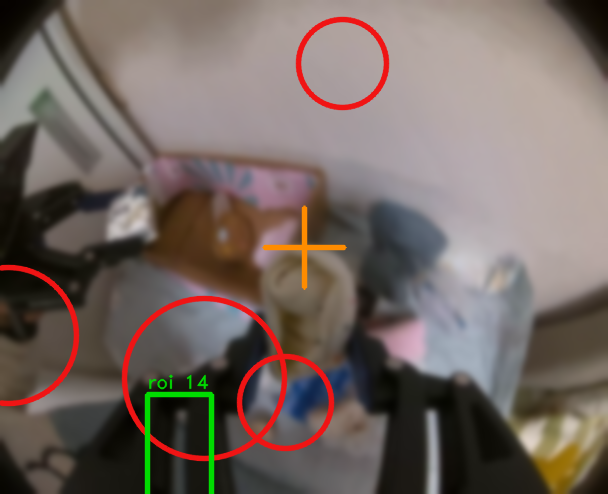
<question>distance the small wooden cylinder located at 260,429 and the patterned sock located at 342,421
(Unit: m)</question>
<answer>0.100</answer>
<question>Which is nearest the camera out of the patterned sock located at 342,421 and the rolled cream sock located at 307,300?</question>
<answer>rolled cream sock</answer>
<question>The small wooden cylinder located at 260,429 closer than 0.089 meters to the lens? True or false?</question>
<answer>false</answer>
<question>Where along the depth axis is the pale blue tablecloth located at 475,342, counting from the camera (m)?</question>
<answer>0.226</answer>
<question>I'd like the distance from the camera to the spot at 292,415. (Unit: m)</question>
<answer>0.213</answer>
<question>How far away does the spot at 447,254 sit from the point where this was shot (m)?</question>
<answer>0.274</answer>
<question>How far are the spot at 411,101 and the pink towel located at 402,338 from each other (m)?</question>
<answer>0.217</answer>
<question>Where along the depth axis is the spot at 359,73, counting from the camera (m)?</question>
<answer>0.140</answer>
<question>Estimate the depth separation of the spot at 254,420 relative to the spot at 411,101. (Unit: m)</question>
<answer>0.099</answer>
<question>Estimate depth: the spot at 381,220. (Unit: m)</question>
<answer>0.258</answer>
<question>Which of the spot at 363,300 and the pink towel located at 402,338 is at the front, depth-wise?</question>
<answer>pink towel located at 402,338</answer>
